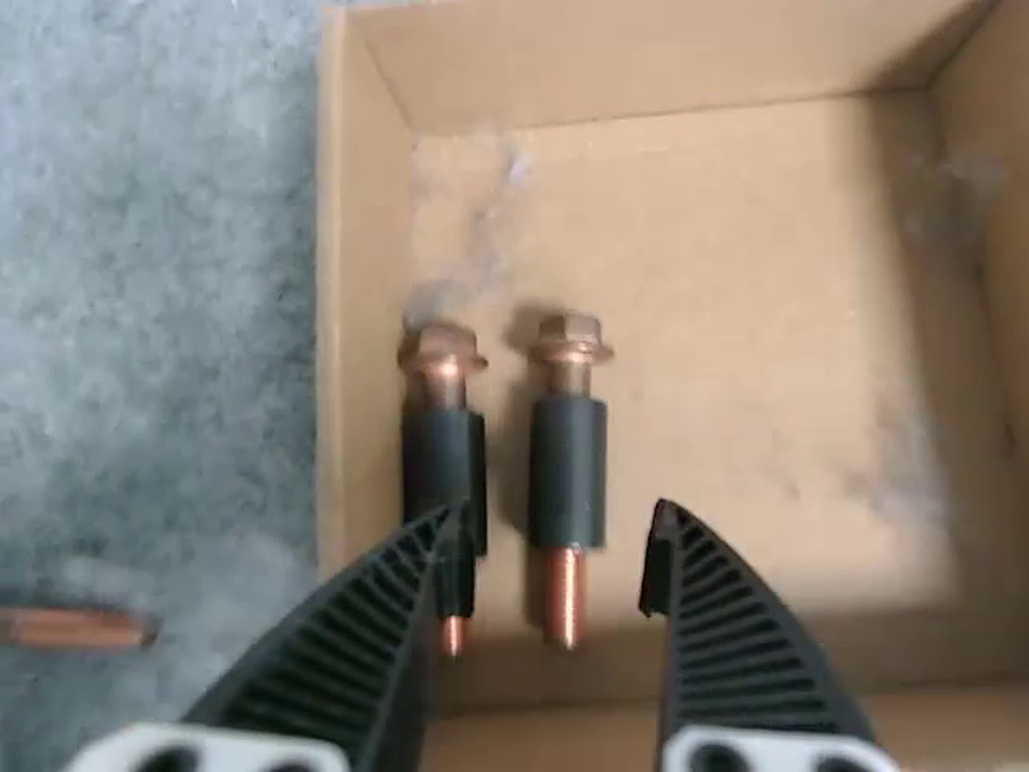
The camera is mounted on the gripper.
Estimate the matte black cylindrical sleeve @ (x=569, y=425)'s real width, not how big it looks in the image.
Best guess: 18 mm.

